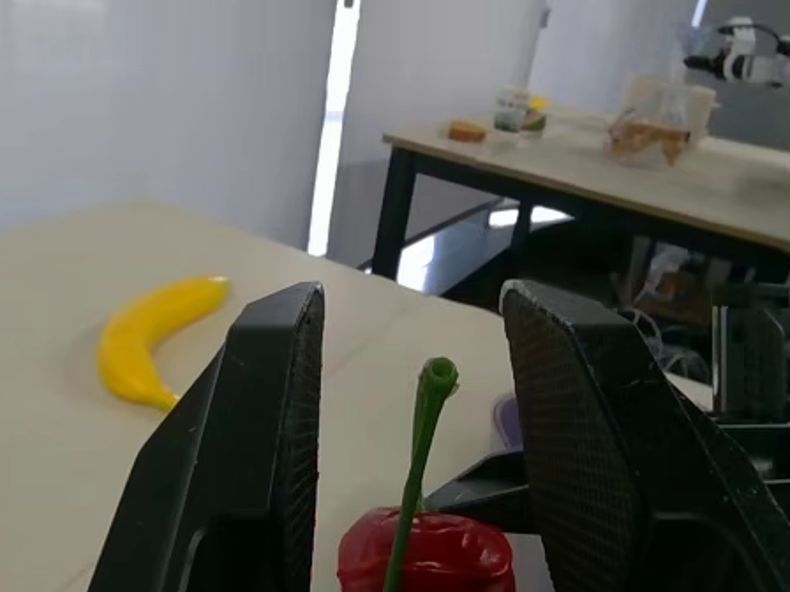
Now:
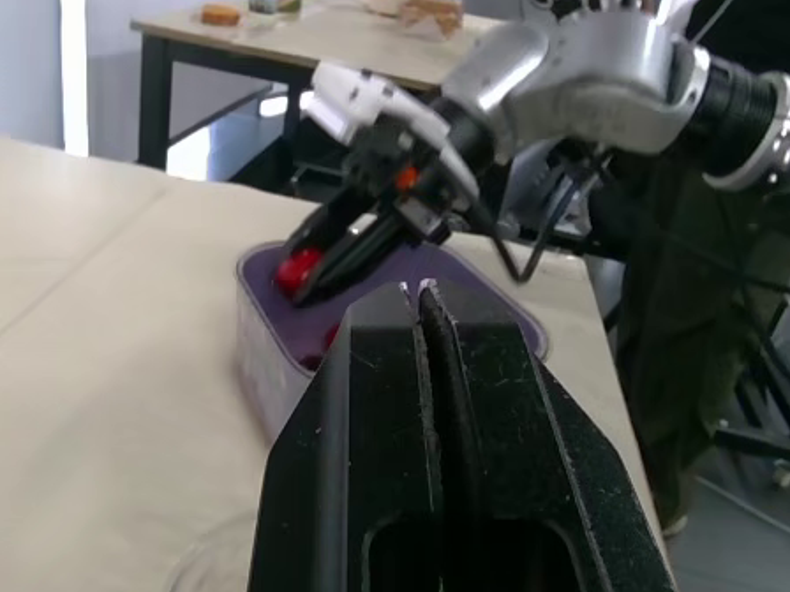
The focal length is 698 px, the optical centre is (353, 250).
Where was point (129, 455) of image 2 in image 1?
hidden
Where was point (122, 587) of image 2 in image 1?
out of view
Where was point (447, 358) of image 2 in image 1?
on the gripper
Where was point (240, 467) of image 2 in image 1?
out of view
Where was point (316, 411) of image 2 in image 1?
on the gripper
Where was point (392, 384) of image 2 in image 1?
on the gripper
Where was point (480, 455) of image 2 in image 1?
on the gripper
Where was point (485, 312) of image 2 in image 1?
on the gripper
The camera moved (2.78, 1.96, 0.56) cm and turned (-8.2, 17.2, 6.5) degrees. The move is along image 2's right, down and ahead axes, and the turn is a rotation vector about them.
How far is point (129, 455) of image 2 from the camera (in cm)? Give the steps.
Same point in image 1: hidden, so can't triangulate
Depth: about 34.3 cm
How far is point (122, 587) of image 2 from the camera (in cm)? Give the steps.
Same point in image 1: out of view, so can't triangulate
Depth: about 27.7 cm
